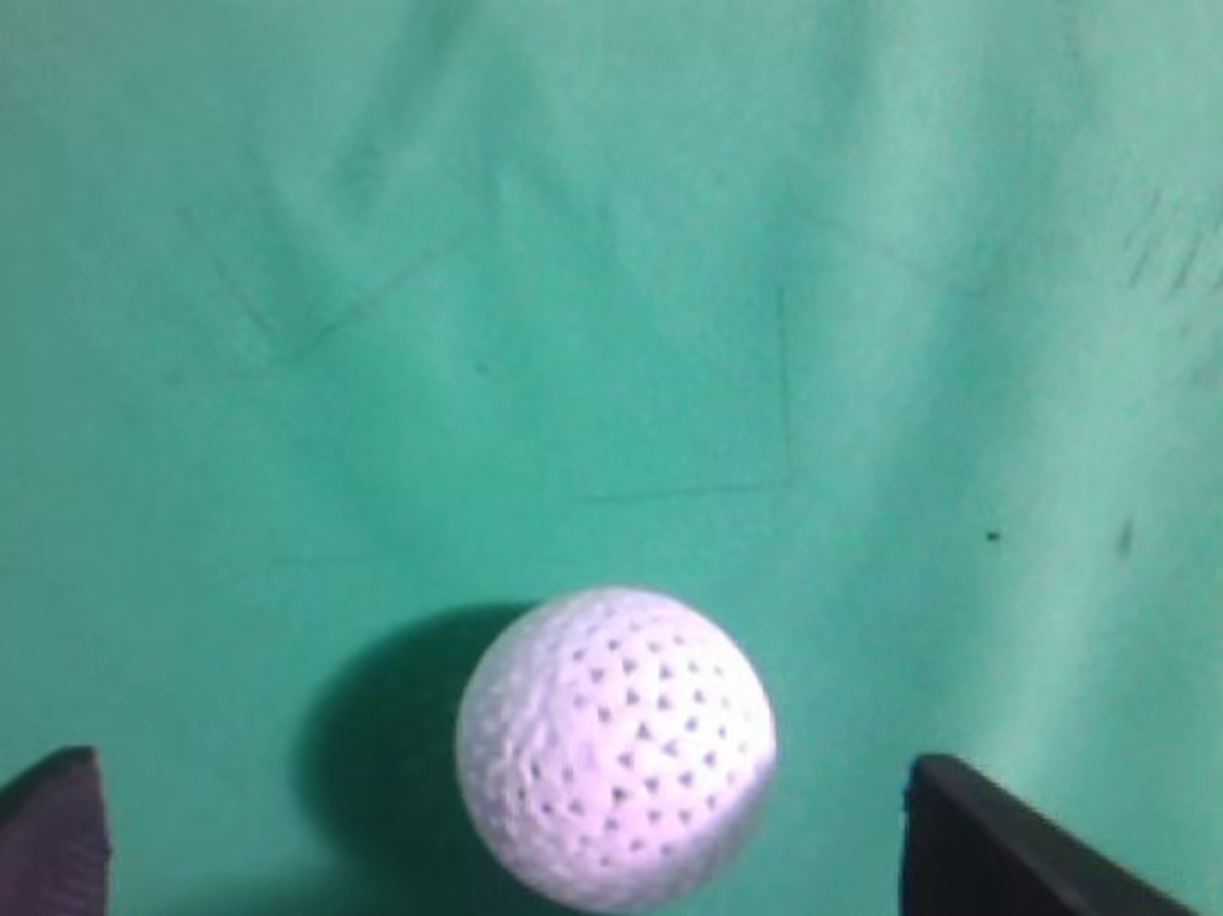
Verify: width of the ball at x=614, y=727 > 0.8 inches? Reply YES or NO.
YES
